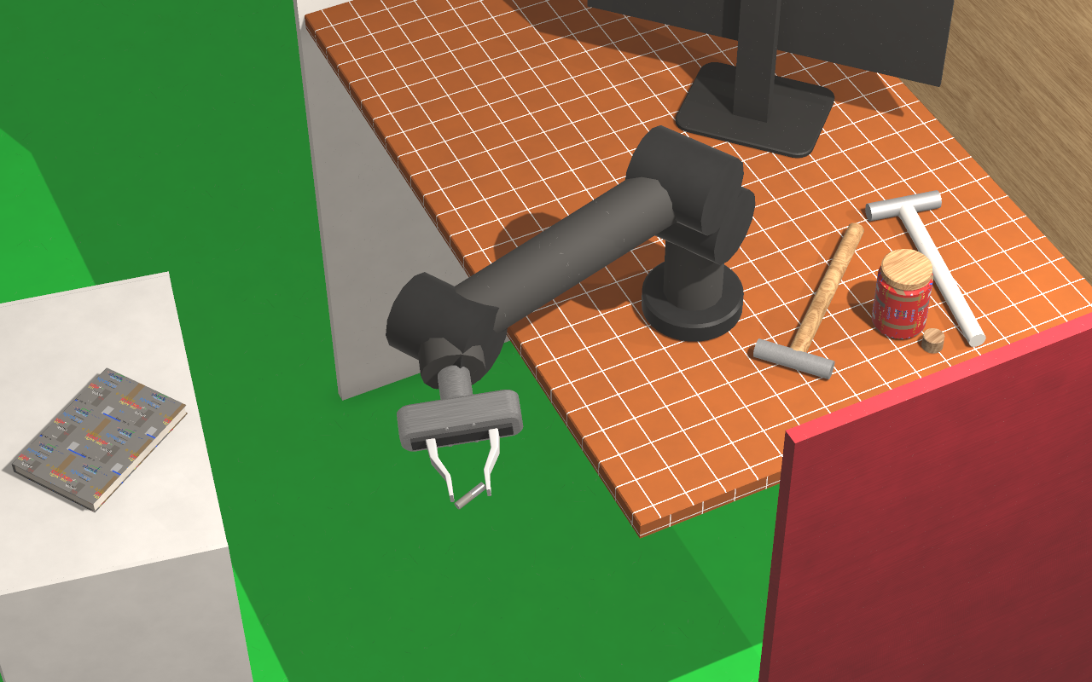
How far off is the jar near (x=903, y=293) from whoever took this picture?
3.03 meters
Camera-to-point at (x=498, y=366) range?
4.36 meters
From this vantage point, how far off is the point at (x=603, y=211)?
2.87 meters
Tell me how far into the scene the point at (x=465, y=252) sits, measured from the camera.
3.22 meters
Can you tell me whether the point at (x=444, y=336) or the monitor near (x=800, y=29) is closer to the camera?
the point at (x=444, y=336)
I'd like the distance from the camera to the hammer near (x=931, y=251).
3.18 meters
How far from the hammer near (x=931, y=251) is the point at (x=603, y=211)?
0.57 meters
